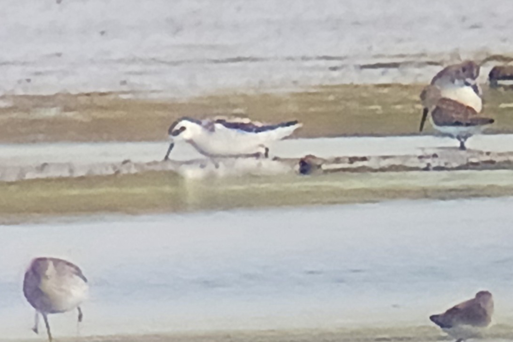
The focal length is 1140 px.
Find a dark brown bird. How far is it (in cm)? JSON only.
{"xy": [450, 115], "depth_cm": 150.5}
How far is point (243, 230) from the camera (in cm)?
152.2
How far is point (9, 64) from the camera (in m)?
1.484
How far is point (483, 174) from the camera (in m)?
1.526
